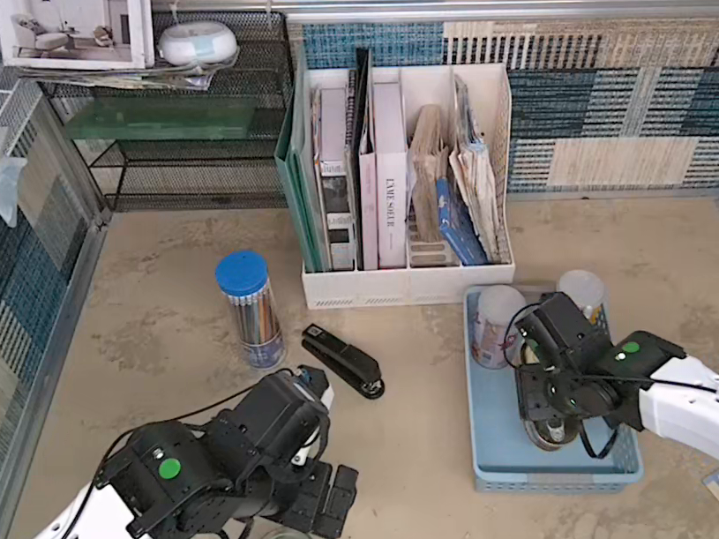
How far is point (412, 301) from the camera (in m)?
1.07
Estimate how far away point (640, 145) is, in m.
1.20
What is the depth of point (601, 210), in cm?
121.6
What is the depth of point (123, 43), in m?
0.82
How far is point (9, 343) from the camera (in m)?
0.99
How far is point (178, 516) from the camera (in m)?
0.47
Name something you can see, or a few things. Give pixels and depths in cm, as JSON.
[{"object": "green folder", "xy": [296, 150], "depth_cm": 84.7}, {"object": "pink book", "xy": [385, 220], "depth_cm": 101.3}, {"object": "white file organizer box", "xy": [409, 174], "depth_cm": 95.7}, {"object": "white round device", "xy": [202, 41], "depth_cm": 87.1}, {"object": "black wire shelf rack", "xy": [178, 138], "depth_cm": 97.0}]
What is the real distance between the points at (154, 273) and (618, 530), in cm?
81.8
